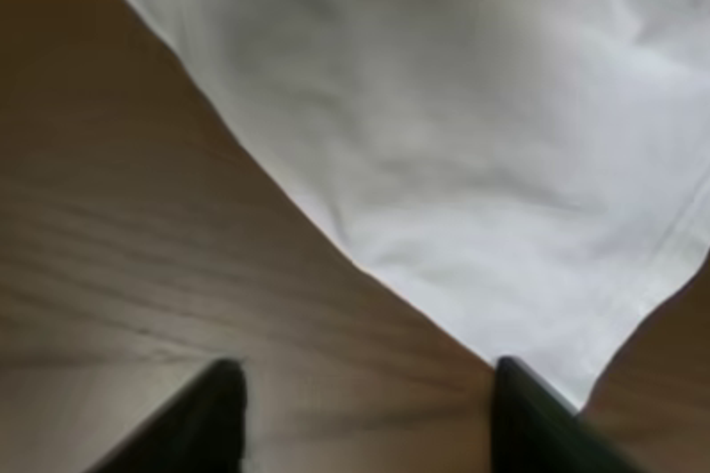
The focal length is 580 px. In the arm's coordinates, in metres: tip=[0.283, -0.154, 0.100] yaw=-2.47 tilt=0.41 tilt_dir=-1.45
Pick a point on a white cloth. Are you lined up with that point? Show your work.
White cloth: at (500, 45)
Spot straight below the gripper: (285, 244)
Offset right in the image ≈ 0.075 m
Offset up in the image ≈ 0.071 m
Image right, in the arm's axes = (cos(yaw), sin(yaw)) = (cos(-2.47), sin(-2.47)) = (-0.783, -0.622)
Image up, in the arm's axes = (-sin(yaw), cos(yaw)) = (0.622, -0.783)
Move = offset right · image right + offset up · image up = 0.075 · (-0.783, -0.622) + 0.071 · (0.622, -0.783) = (-0.015, -0.102) m
Target = tip + move = (0.283, -0.154) + (-0.015, -0.102) = (0.268, -0.256) m
Distance to move = √((-0.015)² + (-0.102)²) = 0.103 m
Lined up (within 0.02 m)? 0.103 ≥ 0.02, so no
